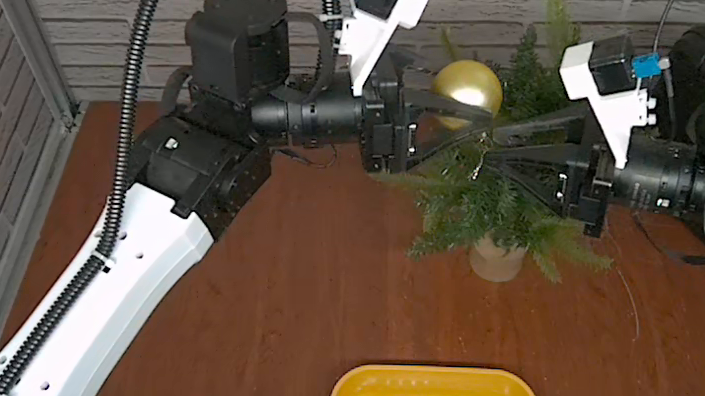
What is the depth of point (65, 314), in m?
0.45
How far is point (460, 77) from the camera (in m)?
0.58
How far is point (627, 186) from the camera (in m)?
0.54
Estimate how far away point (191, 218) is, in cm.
47.7
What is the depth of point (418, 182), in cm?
88.9
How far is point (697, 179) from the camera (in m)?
0.53
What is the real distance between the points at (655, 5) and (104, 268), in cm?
94.2
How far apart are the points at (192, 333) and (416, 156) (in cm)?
54.2
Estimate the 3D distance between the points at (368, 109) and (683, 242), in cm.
73.0
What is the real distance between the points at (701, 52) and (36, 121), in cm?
101.3
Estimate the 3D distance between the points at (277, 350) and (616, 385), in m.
0.44
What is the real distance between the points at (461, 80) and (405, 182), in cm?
31.6
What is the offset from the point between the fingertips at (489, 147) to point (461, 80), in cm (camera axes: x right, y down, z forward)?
-2.6, -5.2, -2.3
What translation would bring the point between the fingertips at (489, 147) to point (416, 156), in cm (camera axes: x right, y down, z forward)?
-6.3, 0.9, -4.9
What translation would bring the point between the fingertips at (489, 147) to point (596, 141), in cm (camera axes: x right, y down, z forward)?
7.3, -0.2, -5.3
